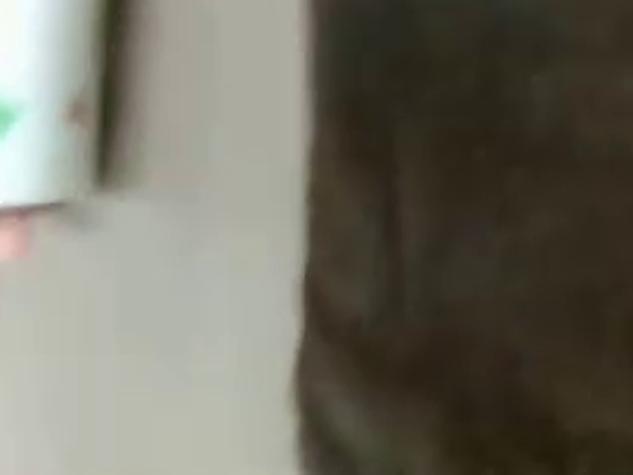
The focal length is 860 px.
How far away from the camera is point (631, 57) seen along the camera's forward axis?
0.184 m

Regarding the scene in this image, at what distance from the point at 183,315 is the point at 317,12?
0.342 feet

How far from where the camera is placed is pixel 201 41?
0.843 feet

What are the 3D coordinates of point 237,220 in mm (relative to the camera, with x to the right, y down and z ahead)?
(-24, -5, 256)

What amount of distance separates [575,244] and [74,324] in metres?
0.181

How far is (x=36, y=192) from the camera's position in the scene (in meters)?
0.241

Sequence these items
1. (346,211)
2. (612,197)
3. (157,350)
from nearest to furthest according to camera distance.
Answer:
(612,197), (346,211), (157,350)

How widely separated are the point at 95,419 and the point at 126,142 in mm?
99

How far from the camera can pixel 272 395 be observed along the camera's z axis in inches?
10.05

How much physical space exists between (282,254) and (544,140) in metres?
0.086

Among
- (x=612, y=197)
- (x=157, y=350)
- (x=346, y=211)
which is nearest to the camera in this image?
(x=612, y=197)

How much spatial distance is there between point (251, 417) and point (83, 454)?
0.268 ft

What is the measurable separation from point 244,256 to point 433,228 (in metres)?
0.067

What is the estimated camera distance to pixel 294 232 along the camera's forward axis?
0.246 metres

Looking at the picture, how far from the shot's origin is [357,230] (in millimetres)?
224

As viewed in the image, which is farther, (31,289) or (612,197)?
(31,289)

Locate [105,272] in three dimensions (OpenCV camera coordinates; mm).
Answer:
(-72, 11, 287)

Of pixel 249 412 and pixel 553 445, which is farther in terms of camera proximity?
pixel 249 412

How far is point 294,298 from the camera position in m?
0.247

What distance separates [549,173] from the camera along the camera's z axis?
19.6cm

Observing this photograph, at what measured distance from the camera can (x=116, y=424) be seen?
0.291 meters

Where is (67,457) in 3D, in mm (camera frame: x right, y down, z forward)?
(-95, 80, 308)

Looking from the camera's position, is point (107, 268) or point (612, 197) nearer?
point (612, 197)
